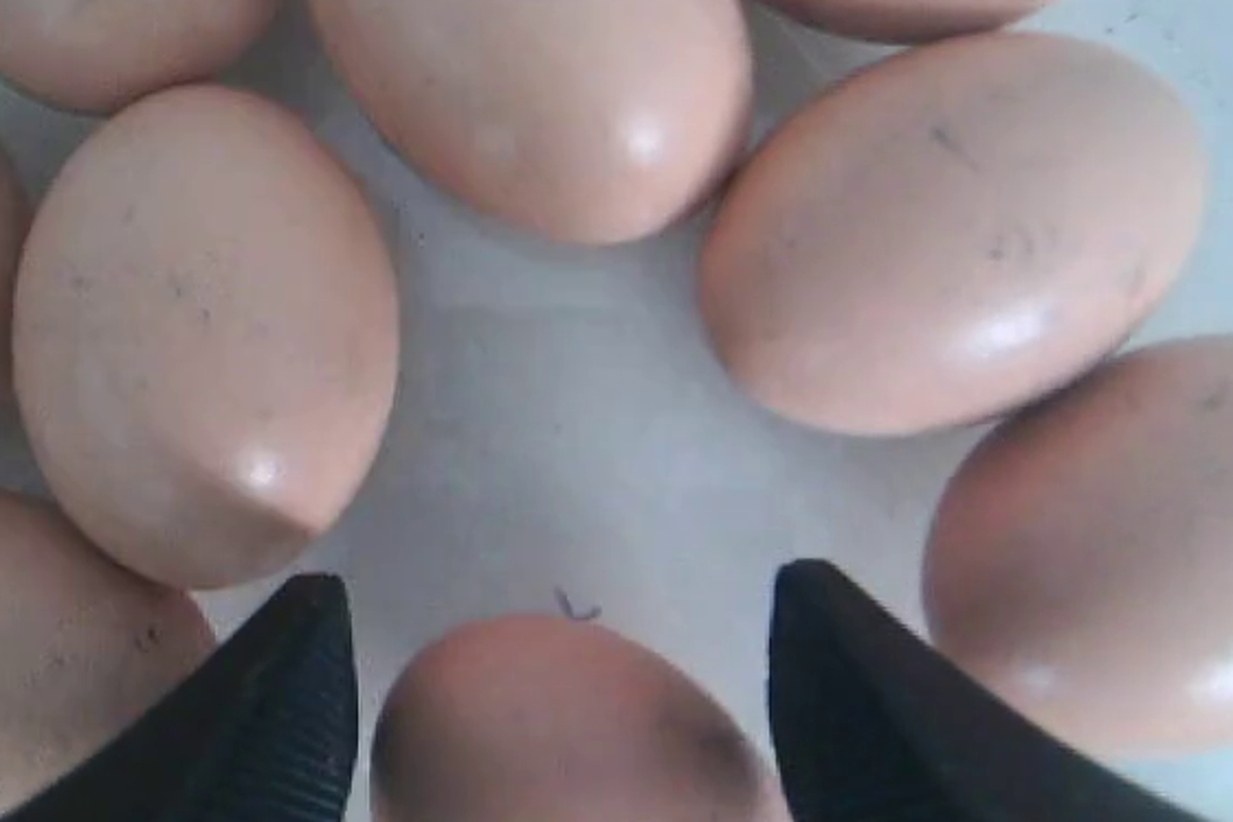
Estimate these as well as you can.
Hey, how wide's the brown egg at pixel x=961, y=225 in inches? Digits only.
1.5
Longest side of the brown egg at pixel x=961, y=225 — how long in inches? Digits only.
2.1
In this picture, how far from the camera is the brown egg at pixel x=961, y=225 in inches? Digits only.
4.2
